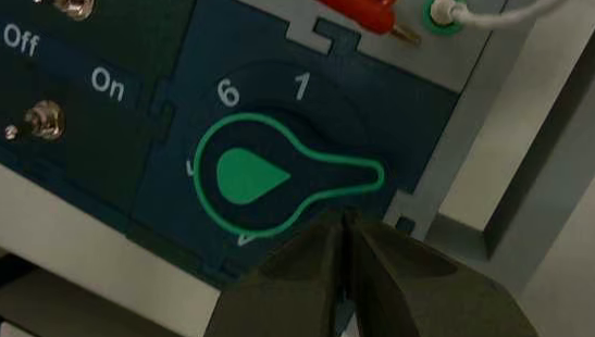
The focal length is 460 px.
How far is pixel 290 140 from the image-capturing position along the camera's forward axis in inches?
5.71

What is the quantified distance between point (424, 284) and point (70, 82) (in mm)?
167

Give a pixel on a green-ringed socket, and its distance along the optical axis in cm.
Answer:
(443,12), 13.4 cm

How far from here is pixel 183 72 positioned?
17.4 centimetres

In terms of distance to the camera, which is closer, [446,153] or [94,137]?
[446,153]

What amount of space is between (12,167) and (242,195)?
0.414 feet

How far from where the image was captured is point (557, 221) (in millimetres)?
144

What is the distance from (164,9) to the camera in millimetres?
170

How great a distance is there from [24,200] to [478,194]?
0.300m

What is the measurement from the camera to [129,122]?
0.612 ft

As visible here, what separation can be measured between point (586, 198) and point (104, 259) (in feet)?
0.954

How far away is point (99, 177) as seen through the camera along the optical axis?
198 mm

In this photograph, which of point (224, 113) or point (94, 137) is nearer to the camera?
point (224, 113)

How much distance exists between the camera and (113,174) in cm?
19.5

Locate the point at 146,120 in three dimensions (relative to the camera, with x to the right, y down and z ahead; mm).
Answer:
(-59, -19, 184)

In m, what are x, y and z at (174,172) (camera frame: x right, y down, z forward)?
(-0.048, 0.001, 0.185)

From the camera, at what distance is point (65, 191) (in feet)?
0.677

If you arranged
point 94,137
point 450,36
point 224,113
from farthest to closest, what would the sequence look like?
point 94,137 → point 224,113 → point 450,36
